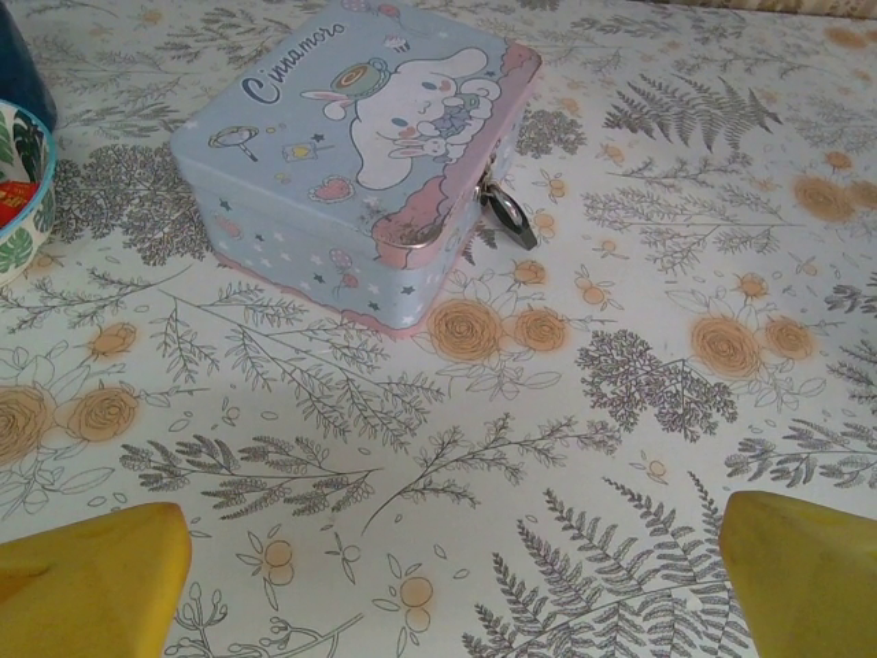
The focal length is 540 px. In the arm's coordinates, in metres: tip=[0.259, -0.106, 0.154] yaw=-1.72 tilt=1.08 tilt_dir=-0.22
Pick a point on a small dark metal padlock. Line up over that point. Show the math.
Small dark metal padlock: pixel (507, 218)
Where the gripper would land: (406, 625)
Offset right in the image: about 0.047 m
Offset up in the image: about 0.196 m
Image right, in the arm's axes = (cos(yaw), sin(yaw)) = (cos(-1.72), sin(-1.72)) = (-0.149, -0.989)
Image up, in the arm's axes = (-sin(yaw), cos(yaw)) = (0.989, -0.149)
Move = offset right * image right + offset up * image up = 0.047 * (-0.149, -0.989) + 0.196 * (0.989, -0.149) = (0.187, -0.076) m
New position = tip + move = (0.259, -0.106) + (0.187, -0.076) = (0.446, -0.182) m
Length of the move = sqrt(0.187^2 + (-0.076)^2) = 0.202 m
Lined up before the move (within 0.02 m)? 0.202 >= 0.02, so no
